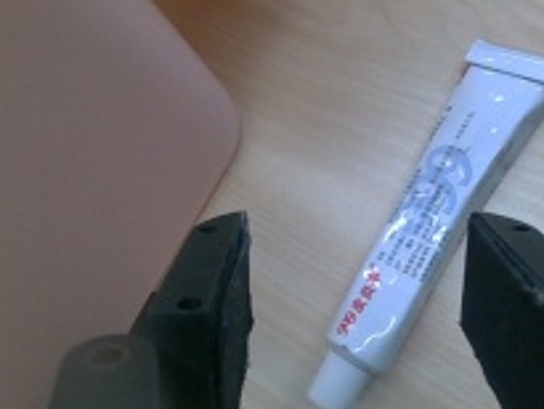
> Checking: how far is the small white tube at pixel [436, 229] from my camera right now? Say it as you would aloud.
seven inches
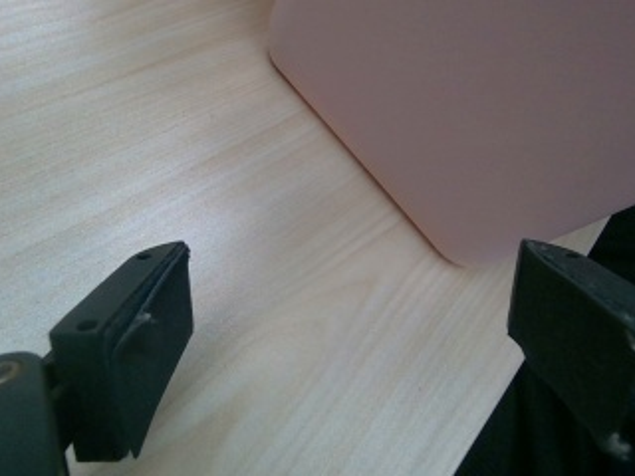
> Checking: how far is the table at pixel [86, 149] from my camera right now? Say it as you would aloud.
six inches
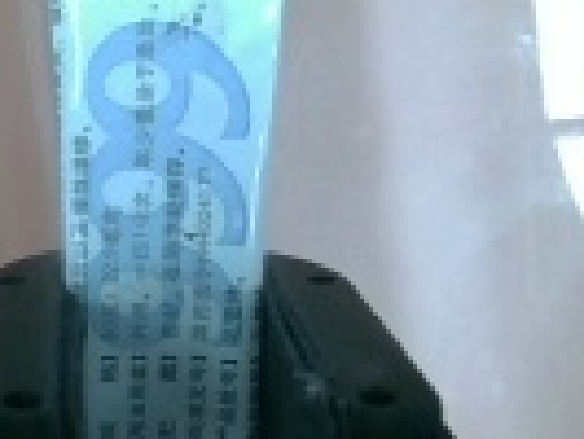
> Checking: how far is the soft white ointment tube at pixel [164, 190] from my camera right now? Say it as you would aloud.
four inches
